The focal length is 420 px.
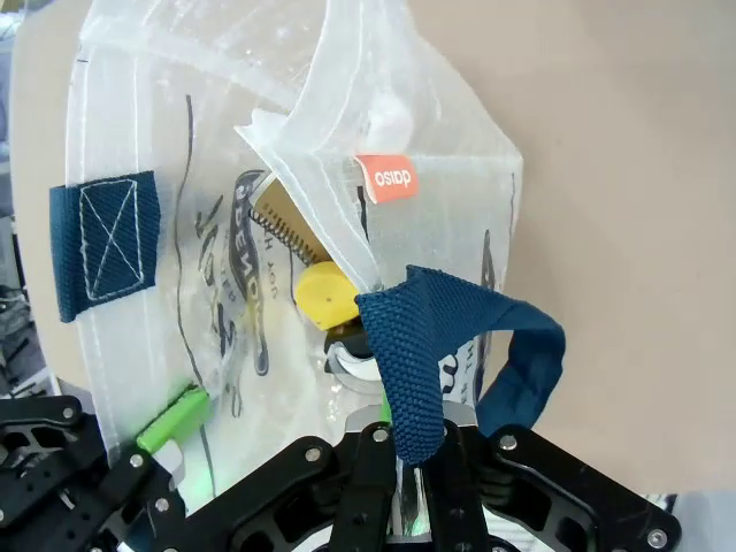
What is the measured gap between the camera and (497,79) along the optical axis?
12.03 inches

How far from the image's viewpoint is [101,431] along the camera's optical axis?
11.4 centimetres

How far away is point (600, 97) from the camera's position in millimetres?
291

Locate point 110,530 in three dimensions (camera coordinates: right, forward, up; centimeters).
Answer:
(-7.9, 9.3, -7.5)

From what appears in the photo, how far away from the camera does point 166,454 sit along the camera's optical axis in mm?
129

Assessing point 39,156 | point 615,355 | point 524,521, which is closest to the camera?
point 524,521

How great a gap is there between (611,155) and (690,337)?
0.701 feet

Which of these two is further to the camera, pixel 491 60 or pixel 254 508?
pixel 491 60

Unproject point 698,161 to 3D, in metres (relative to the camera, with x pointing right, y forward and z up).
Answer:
(0.305, 0.286, 0.113)

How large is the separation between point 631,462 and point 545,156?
0.381 m

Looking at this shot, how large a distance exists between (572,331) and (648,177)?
0.536ft

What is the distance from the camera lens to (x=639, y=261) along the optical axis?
1.086 ft

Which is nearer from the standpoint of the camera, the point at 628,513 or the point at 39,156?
the point at 628,513

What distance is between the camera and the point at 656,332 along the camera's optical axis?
349 mm

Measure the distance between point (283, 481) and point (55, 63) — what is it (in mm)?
576

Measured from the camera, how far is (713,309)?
327 millimetres

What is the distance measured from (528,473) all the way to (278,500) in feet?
0.192

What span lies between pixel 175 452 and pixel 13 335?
2.293 m

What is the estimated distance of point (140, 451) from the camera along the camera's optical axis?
4.86 inches

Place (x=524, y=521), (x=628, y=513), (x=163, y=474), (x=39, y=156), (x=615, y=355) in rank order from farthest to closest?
(x=39, y=156) → (x=615, y=355) → (x=163, y=474) → (x=524, y=521) → (x=628, y=513)

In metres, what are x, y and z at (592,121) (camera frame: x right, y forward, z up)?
(0.191, 0.300, 0.139)

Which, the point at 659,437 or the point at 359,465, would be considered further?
the point at 659,437

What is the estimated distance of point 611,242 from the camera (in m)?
0.332
